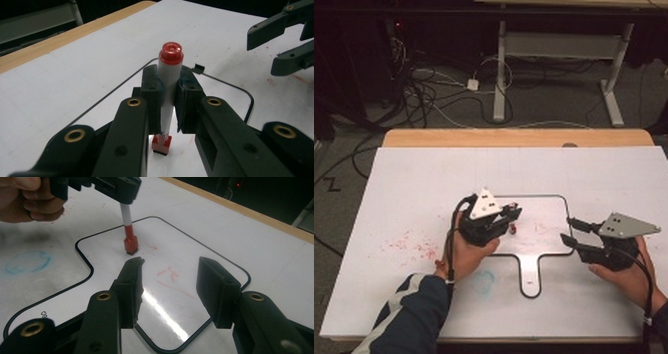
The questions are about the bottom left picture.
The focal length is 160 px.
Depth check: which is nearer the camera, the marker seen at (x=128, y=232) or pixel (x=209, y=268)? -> pixel (x=209, y=268)
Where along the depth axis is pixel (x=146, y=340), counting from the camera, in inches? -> about 5.6 inches
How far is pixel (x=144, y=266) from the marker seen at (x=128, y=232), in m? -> about 0.048 meters
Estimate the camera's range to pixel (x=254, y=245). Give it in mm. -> about 268 millimeters
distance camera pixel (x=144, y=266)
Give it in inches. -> about 8.2 inches
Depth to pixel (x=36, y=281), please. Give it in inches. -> about 7.2 inches
